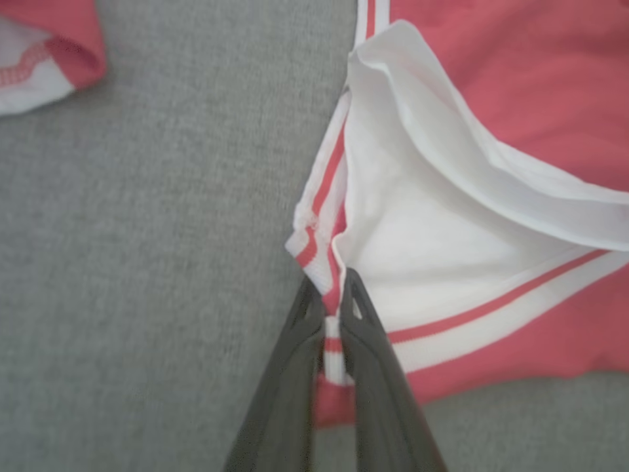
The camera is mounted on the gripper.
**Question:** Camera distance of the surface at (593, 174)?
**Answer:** Roughly 139 millimetres.

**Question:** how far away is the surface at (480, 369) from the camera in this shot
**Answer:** Roughly 106 millimetres.

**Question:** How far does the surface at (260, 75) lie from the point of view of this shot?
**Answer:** Roughly 120 millimetres.

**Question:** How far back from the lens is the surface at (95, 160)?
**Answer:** Roughly 98 millimetres.

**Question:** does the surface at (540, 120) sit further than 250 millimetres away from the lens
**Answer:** Nope.

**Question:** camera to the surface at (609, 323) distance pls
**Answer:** Roughly 123 millimetres.

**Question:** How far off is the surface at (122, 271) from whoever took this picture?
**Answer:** Roughly 93 millimetres.

